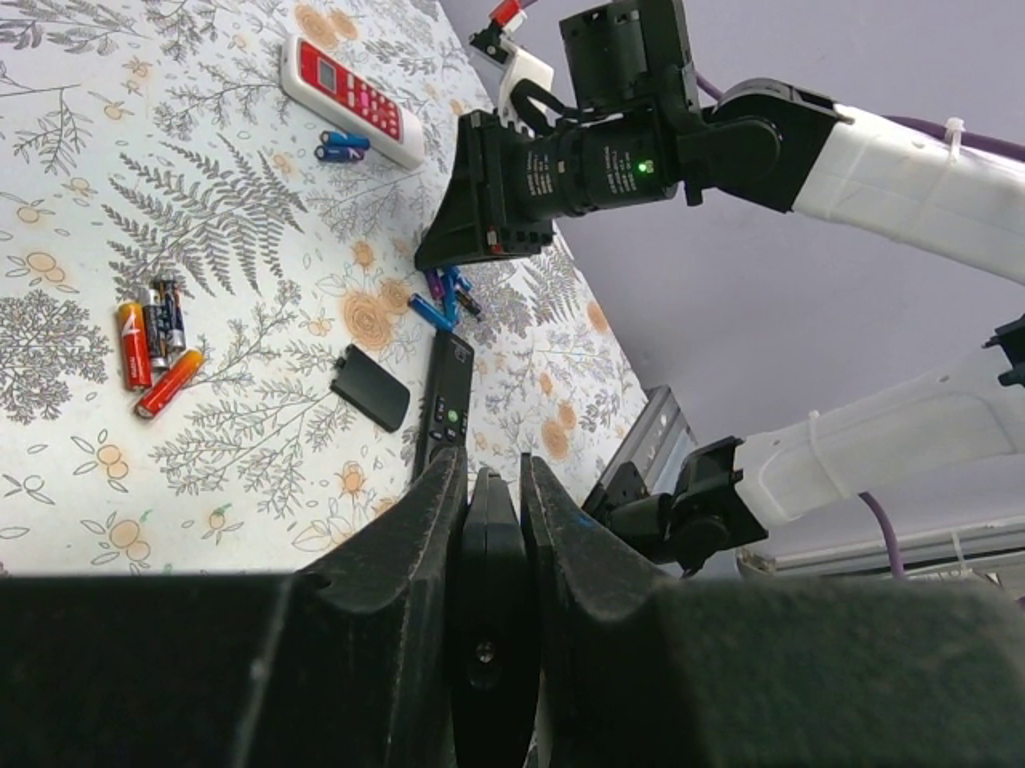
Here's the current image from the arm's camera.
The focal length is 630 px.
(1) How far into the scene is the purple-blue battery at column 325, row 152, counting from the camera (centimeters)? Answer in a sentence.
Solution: Relative to the camera, the purple-blue battery at column 325, row 152 sits at a depth of 45.7 cm.
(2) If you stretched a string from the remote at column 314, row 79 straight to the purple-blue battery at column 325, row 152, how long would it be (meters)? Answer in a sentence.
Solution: distance from the remote at column 314, row 79 to the purple-blue battery at column 325, row 152 is roughly 0.057 m
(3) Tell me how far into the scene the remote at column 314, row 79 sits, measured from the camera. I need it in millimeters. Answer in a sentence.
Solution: From where the picture was taken, the remote at column 314, row 79 is about 460 mm away.
